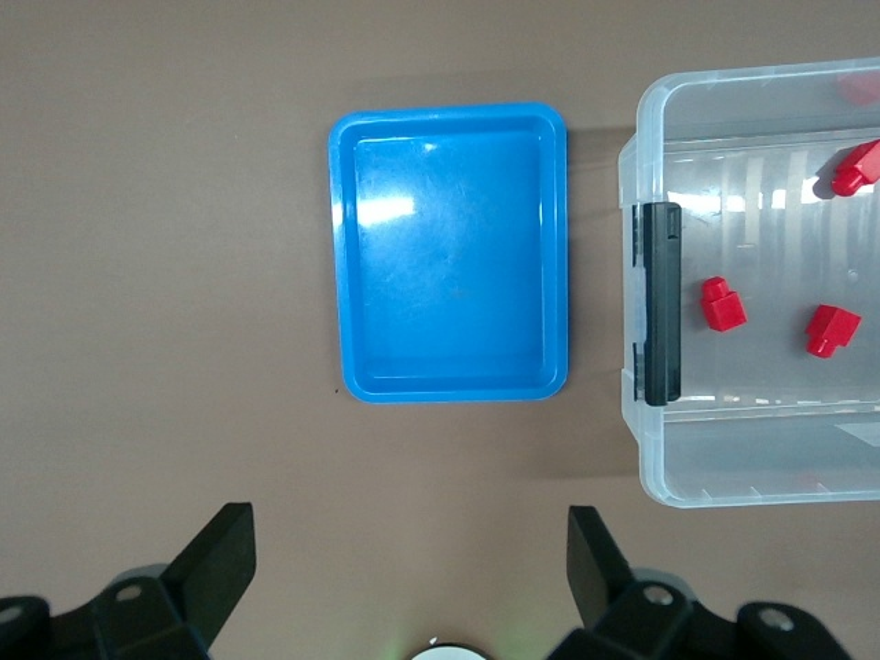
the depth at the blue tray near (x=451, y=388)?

64.4 centimetres

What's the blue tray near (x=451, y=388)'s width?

26.9 centimetres

